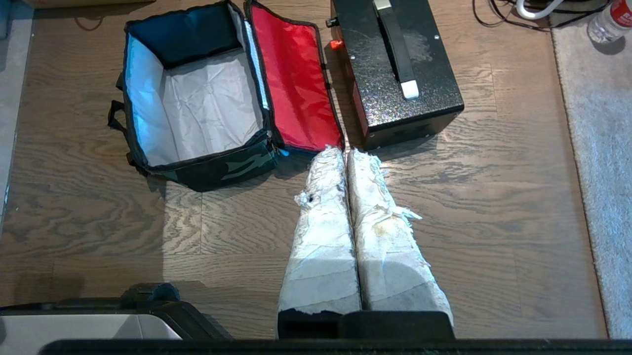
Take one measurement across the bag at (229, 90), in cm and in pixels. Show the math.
Physical size: about 47.1 cm
Opposite edges: (108, 120), (324, 68)
Size in pixels = sqrt((324 - 108)^2 + (120 - 68)^2) = 222 px
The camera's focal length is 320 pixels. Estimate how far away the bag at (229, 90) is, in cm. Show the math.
Distance from the camera = focal length * physical size / size in pixels = 320 * 47.1 / 222 = 67.9 cm
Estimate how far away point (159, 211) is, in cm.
62.7
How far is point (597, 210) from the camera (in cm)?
59.2
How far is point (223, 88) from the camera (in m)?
0.661
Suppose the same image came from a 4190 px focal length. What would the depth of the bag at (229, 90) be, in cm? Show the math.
Distance from the camera = focal length * physical size / size in pixels = 4190 * 47.1 / 222 = 889.0 cm
